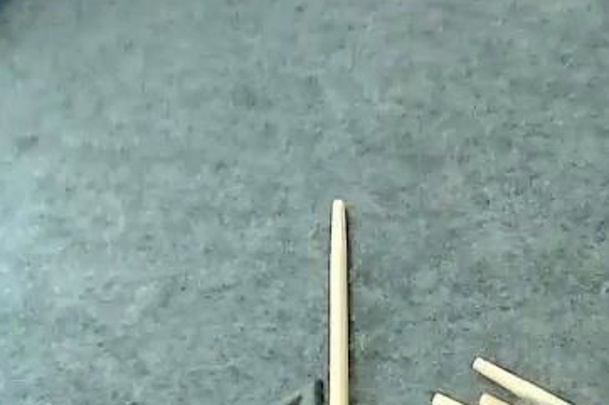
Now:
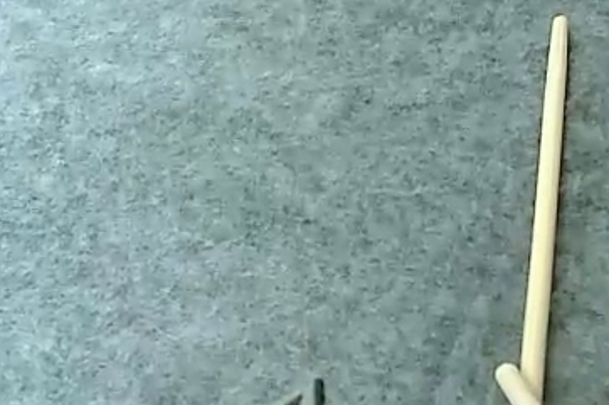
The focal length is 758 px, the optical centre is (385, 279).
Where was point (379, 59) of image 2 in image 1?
[190, 249]
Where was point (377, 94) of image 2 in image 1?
[191, 281]
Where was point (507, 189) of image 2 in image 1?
[307, 352]
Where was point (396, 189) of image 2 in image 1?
[211, 364]
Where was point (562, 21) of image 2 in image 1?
[340, 202]
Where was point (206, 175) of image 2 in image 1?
[38, 373]
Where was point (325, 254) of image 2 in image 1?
out of view
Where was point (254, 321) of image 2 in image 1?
out of view
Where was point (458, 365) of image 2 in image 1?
out of view
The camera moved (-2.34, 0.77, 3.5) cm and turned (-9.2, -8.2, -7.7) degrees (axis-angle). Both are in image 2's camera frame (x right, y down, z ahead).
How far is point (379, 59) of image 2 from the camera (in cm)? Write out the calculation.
Same point in image 1: (190, 249)
Lens distortion: small
With the camera's turn undone = (190, 249) rotated by (9.2, 8.2, 7.7) degrees = (313, 109)
Parallax in x = 313 - 379 = -66 px
Pixels from centre = 313 - 385 = -72 px
Depth = (focal length × move right - pixels from centre × move ahead) / parallax = (758 × (-2.34) - (-72) × 3.5) / (-66) = (-1773.72 - (-252)) / (-66) = -1521.72 / (-66) = 23.1 cm
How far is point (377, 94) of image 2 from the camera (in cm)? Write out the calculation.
Same point in image 1: (191, 281)
Lens distortion: small
With the camera's turn undone = (191, 281) rotated by (9.2, 8.2, 7.7) degrees = (311, 141)
Parallax in x = 311 - 377 = -66 px
Pixels from centre = 311 - 385 = -74 px
Depth = (focal length × move right - pixels from centre × move ahead) / parallax = (758 × (-2.34) - (-74) × 3.5) / (-66) = (-1773.72 - (-259)) / (-66) = -1514.72 / (-66) = 23.0 cm
